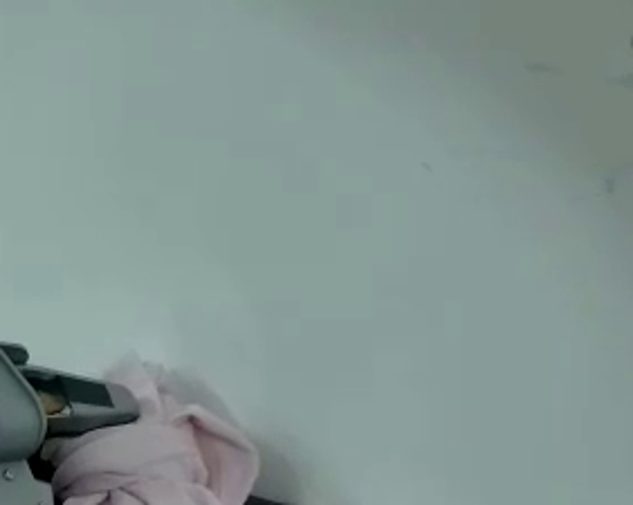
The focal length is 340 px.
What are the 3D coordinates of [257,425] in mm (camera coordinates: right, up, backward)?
(-43, -147, -270)

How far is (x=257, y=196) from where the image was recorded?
0.244 meters

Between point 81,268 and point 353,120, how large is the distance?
0.910 ft

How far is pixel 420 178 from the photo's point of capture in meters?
0.219

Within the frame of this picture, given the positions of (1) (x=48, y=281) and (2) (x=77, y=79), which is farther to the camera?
(1) (x=48, y=281)

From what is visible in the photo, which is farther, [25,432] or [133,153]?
[133,153]

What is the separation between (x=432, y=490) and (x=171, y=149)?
1.078 feet

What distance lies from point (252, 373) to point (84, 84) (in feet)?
0.970

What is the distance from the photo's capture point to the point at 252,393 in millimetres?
268

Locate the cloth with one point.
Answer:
(160, 452)

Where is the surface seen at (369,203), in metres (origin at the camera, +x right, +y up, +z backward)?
(0.032, 0.030, -0.228)

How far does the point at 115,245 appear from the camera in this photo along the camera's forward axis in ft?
0.917

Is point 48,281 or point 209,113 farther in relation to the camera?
point 48,281

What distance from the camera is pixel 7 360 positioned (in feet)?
0.339

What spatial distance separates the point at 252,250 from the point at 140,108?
0.476 feet

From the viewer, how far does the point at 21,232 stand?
0.312 meters

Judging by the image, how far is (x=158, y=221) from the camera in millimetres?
265

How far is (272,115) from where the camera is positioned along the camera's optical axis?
23.3 cm
